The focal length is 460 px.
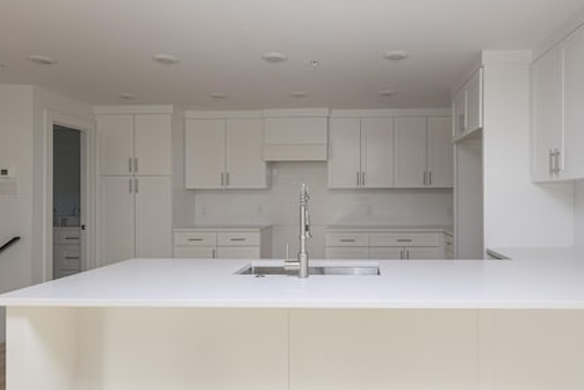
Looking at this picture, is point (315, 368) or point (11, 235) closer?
point (315, 368)

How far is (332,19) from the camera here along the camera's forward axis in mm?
2549

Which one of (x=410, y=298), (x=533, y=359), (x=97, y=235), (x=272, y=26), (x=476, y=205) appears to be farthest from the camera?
(x=97, y=235)

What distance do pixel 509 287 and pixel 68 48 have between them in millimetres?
3045

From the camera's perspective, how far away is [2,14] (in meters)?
2.64

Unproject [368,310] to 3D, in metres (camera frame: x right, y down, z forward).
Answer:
(0.33, 0.49, 1.95)

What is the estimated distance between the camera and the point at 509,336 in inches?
72.7

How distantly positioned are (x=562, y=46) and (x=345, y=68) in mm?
1538

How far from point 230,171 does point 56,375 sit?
12.3 ft

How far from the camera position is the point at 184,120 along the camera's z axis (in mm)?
5558

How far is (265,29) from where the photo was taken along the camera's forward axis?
108 inches

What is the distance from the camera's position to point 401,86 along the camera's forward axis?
4047mm

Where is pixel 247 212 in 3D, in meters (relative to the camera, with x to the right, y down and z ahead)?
(-0.54, 0.22, 5.89)

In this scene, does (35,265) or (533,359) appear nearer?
(533,359)

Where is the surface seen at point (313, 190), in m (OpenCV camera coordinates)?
(0.28, -0.05, 5.74)

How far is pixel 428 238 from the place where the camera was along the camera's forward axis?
4980mm

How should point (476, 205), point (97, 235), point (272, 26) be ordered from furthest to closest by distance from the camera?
point (97, 235)
point (476, 205)
point (272, 26)

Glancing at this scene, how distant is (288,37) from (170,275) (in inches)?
64.0

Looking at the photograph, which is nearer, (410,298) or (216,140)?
(410,298)

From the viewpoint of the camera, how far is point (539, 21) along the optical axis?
2.47m

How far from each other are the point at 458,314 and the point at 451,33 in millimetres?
1725

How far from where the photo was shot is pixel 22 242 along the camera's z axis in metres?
4.31

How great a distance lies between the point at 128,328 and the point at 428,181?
12.8ft
